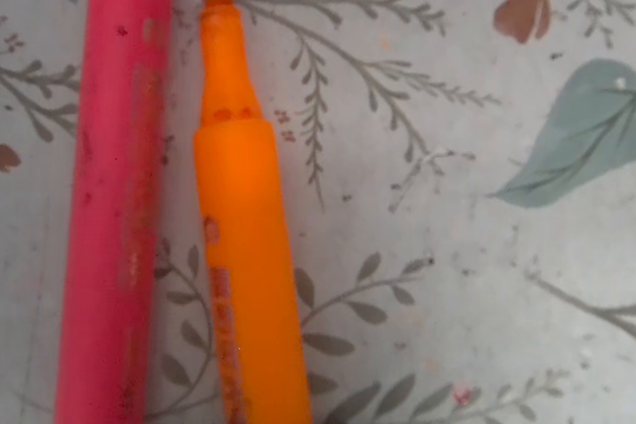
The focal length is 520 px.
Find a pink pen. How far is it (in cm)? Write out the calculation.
Position in the image: (124, 69)
Endpoints: (75, 163), (160, 170)
Size in the image = sqrt((160 - 75)^2 + (170 - 163)^2) = 85 px
Physical size: about 1.4 cm
Distance from the camera = focal length * physical size / size in the image = 520 * 1.4 / 85 = 8.6 cm
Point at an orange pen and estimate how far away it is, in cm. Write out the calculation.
Position in the image: (247, 249)
Endpoints: (213, 304), (295, 294)
Size in the image = sqrt((295 - 213)^2 + (304 - 294)^2) = 83 px
Physical size: about 1.4 cm
Distance from the camera = focal length * physical size / size in the image = 520 * 1.4 / 83 = 8.8 cm
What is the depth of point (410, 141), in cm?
9.9
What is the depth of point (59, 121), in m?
0.10
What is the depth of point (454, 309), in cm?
9.7
